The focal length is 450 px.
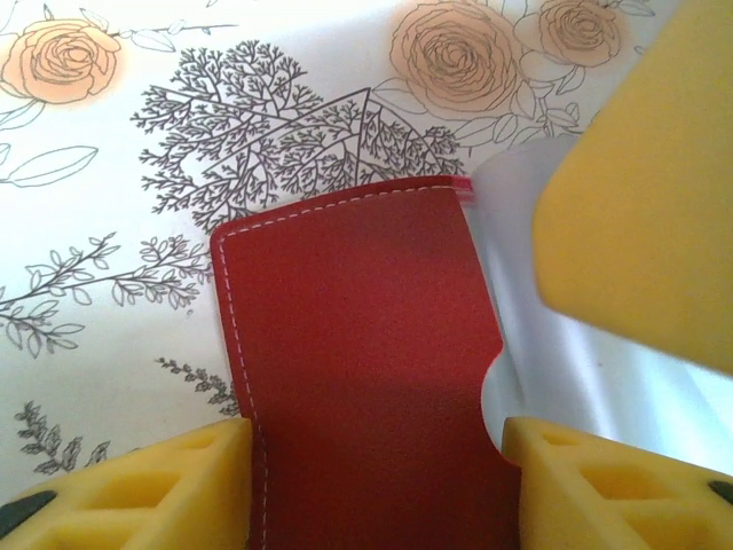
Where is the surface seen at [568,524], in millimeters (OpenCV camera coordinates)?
(29, 37, 65)

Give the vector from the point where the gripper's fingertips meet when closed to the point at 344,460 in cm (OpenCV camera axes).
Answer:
(-0.7, 0.5, 0.1)

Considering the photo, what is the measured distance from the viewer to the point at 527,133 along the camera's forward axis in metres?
0.124

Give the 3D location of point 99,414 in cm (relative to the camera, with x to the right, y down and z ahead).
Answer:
(-5.8, 3.0, 9.5)

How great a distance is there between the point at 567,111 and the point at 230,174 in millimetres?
96

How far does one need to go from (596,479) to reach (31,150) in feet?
0.457

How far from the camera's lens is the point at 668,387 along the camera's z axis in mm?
108

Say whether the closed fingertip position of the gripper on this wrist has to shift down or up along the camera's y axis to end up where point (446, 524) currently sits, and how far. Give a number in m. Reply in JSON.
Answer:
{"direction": "down", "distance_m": 0.018}

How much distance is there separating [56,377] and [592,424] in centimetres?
12.2

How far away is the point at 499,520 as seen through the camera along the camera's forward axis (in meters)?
0.094

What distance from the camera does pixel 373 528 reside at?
0.092 meters

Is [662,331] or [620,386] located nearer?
[662,331]

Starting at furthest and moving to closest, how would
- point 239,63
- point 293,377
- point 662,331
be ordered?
point 239,63, point 293,377, point 662,331

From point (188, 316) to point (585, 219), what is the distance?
0.087m

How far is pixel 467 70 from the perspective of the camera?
12.8 cm

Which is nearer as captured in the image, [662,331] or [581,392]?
[662,331]

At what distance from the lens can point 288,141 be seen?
11.6 centimetres

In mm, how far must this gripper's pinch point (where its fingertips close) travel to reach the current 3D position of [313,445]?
14

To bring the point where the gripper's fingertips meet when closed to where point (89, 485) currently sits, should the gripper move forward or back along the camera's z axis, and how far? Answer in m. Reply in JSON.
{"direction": "back", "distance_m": 0.028}

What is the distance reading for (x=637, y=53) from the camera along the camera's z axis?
0.136m

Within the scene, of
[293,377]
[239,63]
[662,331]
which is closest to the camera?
[662,331]

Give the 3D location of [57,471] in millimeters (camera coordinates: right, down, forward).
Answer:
(-65, 40, 91)

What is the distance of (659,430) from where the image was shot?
0.106 meters

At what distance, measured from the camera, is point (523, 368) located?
0.351ft

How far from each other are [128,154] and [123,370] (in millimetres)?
53

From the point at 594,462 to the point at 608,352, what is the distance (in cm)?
4.6

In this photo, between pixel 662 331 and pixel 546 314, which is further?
pixel 546 314
